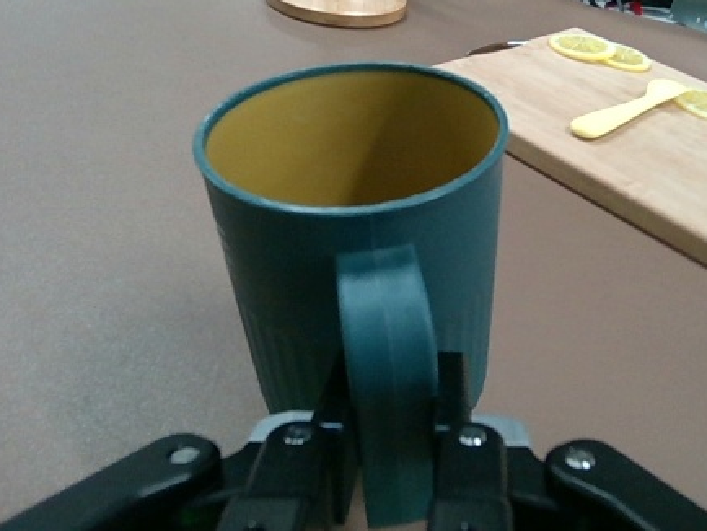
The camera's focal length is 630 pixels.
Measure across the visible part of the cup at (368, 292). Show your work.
Actual size ≈ 6.6 cm
Edges: (232, 280), (490, 304)
Size in pixels = √((490 − 232)² + (304 − 280)²) = 259 px
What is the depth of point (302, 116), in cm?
18.6
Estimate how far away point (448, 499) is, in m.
0.094
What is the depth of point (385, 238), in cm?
13.4
